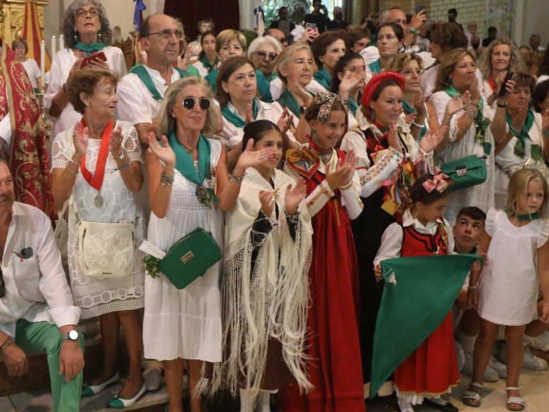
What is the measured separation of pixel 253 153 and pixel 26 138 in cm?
159

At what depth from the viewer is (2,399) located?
330 cm

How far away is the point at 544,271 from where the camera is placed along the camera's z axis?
3.96m

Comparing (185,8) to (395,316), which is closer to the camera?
(395,316)

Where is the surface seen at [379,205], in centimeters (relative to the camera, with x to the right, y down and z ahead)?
(55, 0, 366)

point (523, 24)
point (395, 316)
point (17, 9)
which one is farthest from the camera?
point (523, 24)

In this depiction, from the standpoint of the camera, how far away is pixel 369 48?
5.39 m

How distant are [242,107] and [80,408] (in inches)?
69.4

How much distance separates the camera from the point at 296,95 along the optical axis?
406 centimetres

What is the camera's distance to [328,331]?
345 centimetres

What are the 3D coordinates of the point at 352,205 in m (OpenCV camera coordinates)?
(0.38, 0.00, 3.43)

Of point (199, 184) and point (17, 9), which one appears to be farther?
point (17, 9)

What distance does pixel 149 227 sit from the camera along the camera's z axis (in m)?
3.12

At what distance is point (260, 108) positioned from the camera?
12.6 ft

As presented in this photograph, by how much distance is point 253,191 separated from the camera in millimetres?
3135

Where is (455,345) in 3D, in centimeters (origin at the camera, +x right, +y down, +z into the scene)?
(109, 84, 424)

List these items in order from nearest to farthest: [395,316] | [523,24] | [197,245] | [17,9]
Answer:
1. [197,245]
2. [395,316]
3. [17,9]
4. [523,24]

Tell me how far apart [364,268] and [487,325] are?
0.87 m

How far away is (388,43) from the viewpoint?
5162mm

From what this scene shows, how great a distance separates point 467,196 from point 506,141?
19.6 inches

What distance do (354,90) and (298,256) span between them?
1369 mm

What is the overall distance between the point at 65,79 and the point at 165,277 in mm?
1590

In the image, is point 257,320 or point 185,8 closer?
point 257,320
